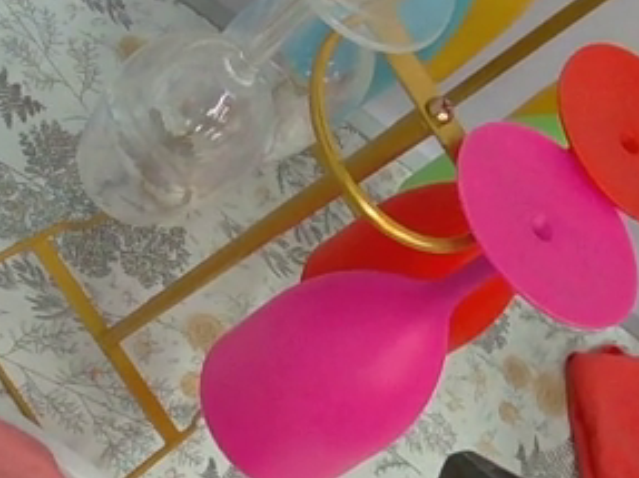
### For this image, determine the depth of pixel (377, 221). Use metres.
about 0.259 metres

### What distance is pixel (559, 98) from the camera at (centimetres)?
about 31.9 centimetres

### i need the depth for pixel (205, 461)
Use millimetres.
about 559 millimetres

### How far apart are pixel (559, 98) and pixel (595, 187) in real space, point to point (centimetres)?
about 3.4 centimetres

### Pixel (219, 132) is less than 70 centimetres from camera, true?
yes

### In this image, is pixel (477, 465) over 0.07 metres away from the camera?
yes

